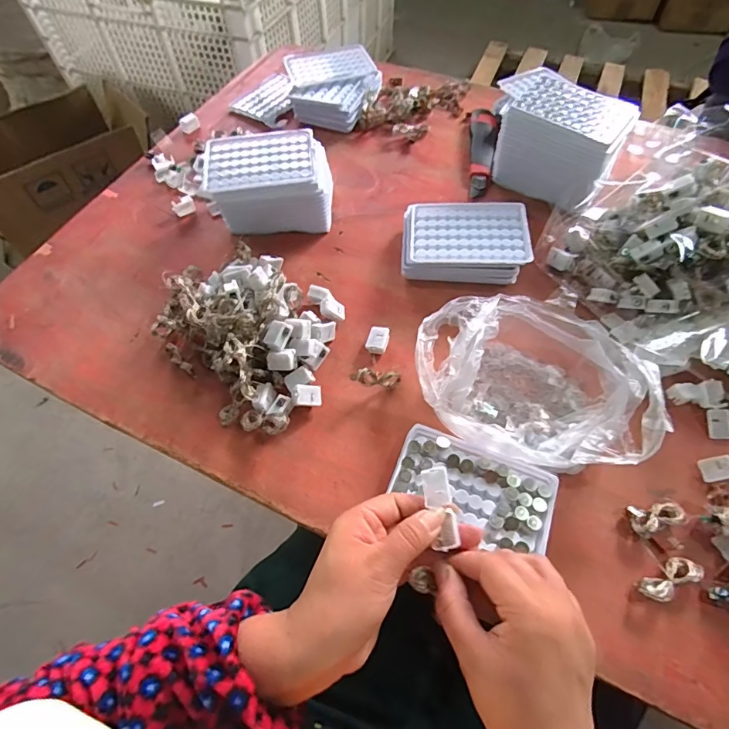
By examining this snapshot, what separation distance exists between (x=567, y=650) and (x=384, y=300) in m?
0.35

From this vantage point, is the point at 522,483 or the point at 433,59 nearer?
the point at 522,483

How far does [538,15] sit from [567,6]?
0.18 meters

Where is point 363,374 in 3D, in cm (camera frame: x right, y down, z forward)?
(-0.1, 1.0, 42.3)

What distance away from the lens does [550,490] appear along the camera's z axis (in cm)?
37.1

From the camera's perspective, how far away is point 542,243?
1.733 feet

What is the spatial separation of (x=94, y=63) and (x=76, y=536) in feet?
4.15

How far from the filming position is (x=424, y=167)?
2.031ft

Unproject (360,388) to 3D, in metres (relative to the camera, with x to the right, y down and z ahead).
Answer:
(-0.004, 0.024, 0.446)

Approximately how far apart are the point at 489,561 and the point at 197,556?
74.8cm

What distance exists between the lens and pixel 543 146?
52.4 cm

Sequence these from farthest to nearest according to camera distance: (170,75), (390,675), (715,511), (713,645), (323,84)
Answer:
(170,75) > (323,84) > (390,675) > (715,511) > (713,645)

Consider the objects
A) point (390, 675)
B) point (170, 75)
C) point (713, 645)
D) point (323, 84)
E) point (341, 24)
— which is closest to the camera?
point (713, 645)

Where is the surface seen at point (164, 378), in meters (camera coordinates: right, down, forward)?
(-0.205, 0.014, 0.455)

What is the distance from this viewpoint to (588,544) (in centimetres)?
36.9

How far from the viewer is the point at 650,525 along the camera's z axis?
36.0 cm

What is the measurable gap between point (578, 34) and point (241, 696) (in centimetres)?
232.4

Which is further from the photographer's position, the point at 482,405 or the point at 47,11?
the point at 47,11

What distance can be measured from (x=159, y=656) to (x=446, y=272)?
1.391ft

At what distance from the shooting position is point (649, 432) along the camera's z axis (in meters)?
0.36

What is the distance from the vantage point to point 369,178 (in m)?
0.62

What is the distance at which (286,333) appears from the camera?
1.399 feet

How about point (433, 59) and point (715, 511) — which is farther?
point (433, 59)
